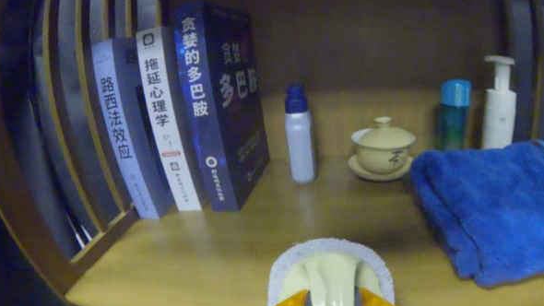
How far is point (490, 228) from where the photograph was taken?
17.1 cm

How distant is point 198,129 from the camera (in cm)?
33.2

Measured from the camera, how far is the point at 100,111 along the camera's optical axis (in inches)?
12.69

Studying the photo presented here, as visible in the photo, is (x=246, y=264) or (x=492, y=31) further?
(x=492, y=31)

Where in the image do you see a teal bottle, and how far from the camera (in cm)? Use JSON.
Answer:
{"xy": [453, 112], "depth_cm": 33.2}

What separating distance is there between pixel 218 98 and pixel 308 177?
17.0 cm

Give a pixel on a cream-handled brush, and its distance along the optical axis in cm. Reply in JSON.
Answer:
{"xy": [332, 278], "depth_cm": 13.1}

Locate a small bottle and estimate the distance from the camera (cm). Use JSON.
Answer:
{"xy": [299, 135], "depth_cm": 38.1}

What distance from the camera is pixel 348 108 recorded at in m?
0.45

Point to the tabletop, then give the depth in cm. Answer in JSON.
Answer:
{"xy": [218, 260], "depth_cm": 27.2}

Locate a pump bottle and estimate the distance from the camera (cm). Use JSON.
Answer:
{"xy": [499, 101], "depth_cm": 31.2}

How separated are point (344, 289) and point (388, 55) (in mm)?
395

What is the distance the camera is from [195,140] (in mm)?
337

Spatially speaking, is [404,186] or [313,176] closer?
[404,186]

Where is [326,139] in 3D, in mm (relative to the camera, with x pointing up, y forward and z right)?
(25, 478, 87)

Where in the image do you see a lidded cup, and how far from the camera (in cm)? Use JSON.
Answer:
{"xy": [384, 147], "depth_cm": 34.1}

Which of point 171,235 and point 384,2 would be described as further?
point 384,2

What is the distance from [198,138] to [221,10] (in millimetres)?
177

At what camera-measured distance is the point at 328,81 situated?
0.44 metres

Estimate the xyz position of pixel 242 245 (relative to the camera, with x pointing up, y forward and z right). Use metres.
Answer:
(-0.105, 0.291, -0.033)

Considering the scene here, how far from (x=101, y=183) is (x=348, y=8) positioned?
42.6 centimetres

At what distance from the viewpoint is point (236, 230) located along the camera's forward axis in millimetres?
320

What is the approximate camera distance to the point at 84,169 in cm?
29.8
